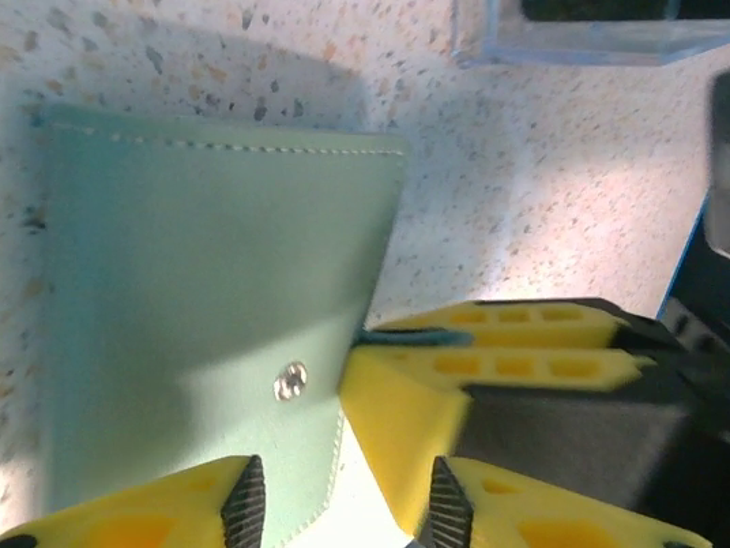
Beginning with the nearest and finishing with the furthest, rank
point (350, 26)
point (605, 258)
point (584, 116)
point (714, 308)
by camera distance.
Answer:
point (350, 26) → point (584, 116) → point (605, 258) → point (714, 308)

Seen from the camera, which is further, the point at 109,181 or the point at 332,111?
the point at 332,111

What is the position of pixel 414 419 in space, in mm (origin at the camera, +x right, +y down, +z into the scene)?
(10, 29, 106)

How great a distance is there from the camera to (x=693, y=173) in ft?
1.35

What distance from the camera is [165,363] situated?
87 millimetres

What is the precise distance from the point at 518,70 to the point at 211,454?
0.474 ft

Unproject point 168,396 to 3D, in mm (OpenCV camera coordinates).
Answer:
(-34, 21, 89)

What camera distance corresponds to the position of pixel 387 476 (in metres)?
0.11

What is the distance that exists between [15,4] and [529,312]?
0.410ft

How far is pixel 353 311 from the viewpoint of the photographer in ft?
0.40

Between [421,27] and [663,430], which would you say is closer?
[663,430]

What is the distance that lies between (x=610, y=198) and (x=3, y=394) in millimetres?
284

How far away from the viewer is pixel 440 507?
92 mm

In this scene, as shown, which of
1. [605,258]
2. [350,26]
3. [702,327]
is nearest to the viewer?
[350,26]

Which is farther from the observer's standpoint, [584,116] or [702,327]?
[584,116]

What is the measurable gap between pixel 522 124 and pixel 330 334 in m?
0.11

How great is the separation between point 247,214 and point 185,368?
0.03 metres

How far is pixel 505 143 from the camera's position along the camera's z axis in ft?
0.60

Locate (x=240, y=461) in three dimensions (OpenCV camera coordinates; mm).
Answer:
(-20, 30, 83)

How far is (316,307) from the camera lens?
0.11 metres

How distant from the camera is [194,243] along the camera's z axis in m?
0.08

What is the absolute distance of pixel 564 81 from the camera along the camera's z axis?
0.20 m

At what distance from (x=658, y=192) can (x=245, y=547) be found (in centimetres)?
35.7
